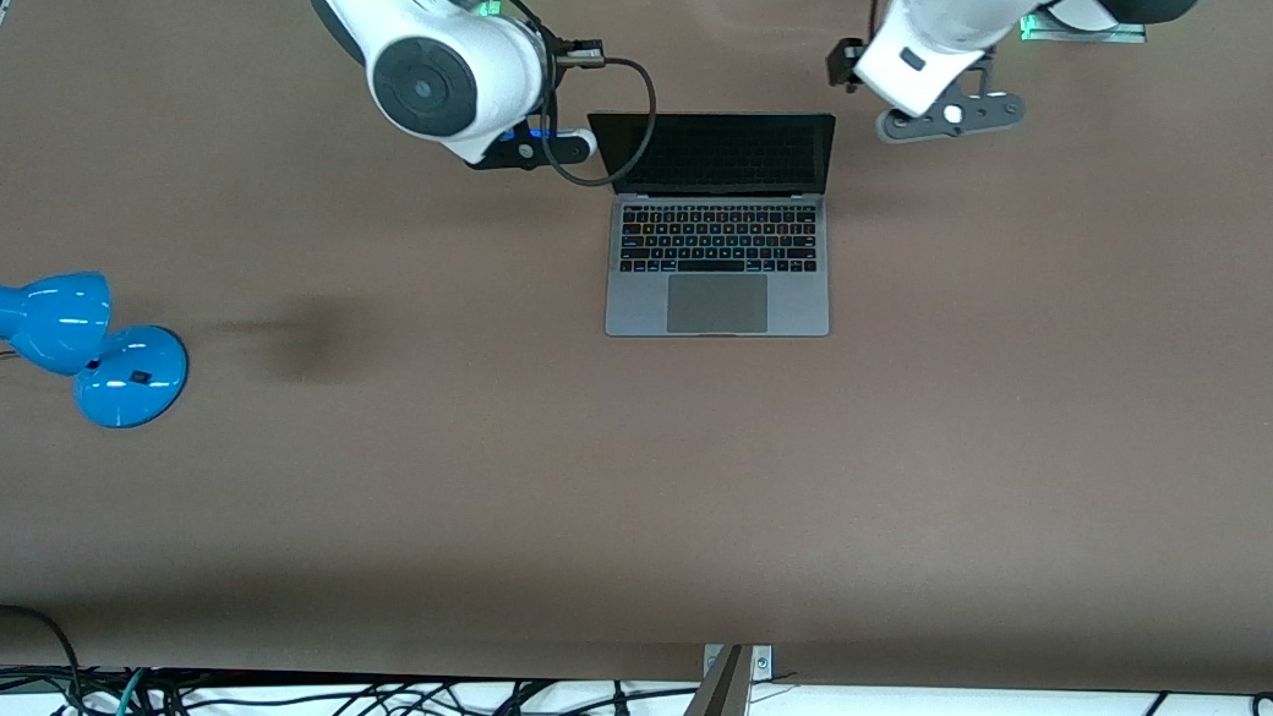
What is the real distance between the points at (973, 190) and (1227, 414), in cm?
45.0
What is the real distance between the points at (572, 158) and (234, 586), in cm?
72.4
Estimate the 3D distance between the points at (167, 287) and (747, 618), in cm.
92.0
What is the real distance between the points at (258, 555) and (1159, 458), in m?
1.153
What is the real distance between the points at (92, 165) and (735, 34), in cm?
97.2
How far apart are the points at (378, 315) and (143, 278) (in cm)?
34.2
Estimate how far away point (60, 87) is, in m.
1.222
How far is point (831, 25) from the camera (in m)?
1.247
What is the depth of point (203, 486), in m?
1.027
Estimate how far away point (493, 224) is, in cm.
114.5
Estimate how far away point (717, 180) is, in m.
1.157
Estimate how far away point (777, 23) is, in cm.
124.5
